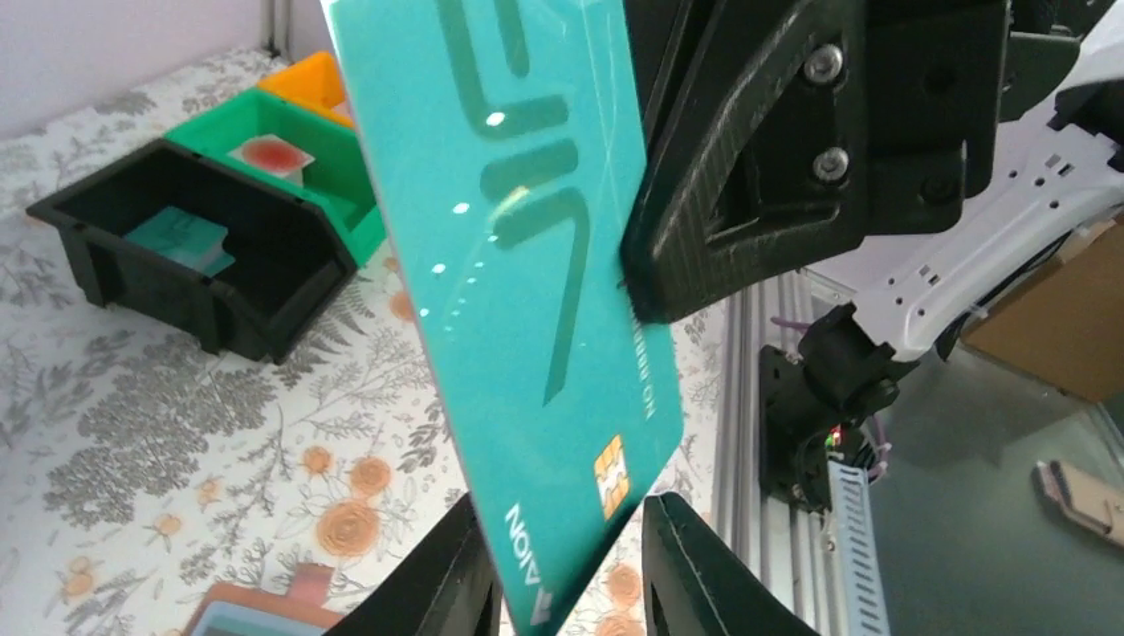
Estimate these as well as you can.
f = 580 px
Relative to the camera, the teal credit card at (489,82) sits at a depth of 0.060 meters.
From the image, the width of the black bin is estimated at 0.129 meters.
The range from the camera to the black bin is 0.396 meters.
